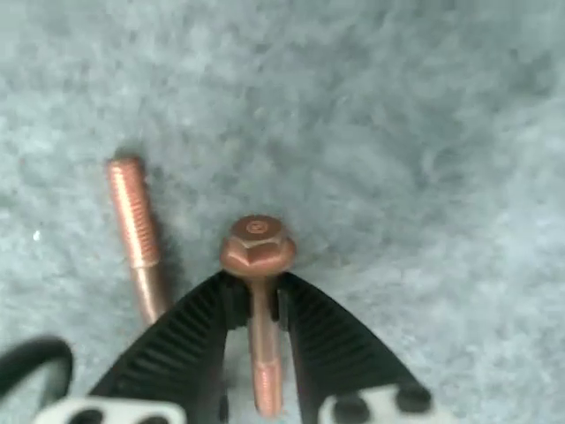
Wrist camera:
What's the depth of the bolt located at (257, 249) in this frame (cm)? Reply in plain English.
Around 10.1 centimeters.
What's the z-distance of pixel (490, 90) from the camera (cm)? Reply in plain English.
It's 10.6 centimeters away.
Work out how far pixel (475, 16) is from the camera's viewpoint. [cm] Reply in plain English.
I'd estimate 9.8 centimeters.
Pixel (357, 383) and pixel (22, 131): which one is nearer to the camera? Reply in plain English.
It's pixel (357, 383).
